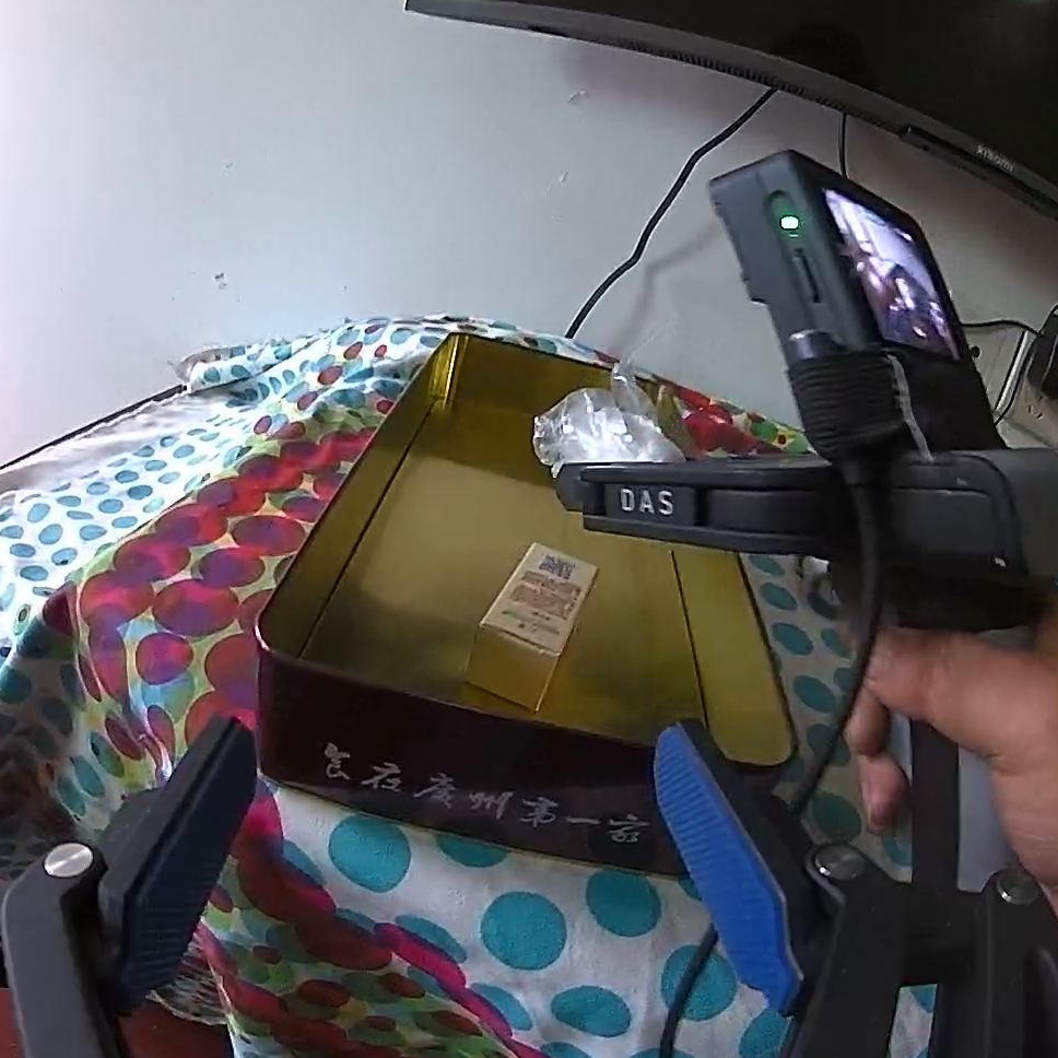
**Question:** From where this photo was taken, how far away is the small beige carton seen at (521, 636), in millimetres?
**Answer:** 219 millimetres

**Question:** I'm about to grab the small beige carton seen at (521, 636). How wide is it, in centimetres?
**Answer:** 2.8 centimetres

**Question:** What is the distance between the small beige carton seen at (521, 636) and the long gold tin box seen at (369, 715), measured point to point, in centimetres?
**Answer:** 6.9 centimetres

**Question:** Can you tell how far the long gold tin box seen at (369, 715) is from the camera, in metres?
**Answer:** 0.167 metres

